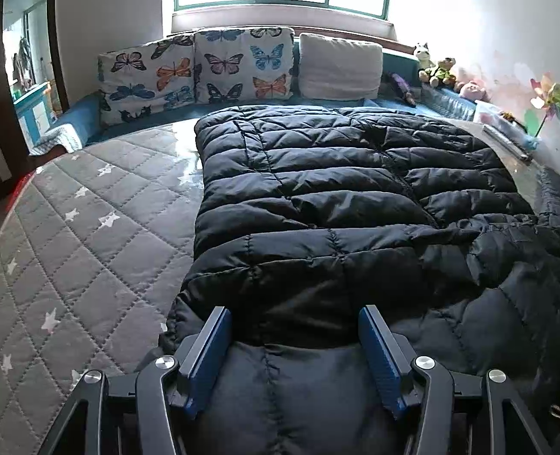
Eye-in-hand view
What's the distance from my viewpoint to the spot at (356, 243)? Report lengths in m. 0.173
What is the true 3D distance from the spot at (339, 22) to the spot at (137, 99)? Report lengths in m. 1.987
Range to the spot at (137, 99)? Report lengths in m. 1.375
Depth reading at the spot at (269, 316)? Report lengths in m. 0.151
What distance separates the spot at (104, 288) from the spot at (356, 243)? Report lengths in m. 0.221
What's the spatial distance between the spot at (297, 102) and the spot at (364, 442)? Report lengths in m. 1.758
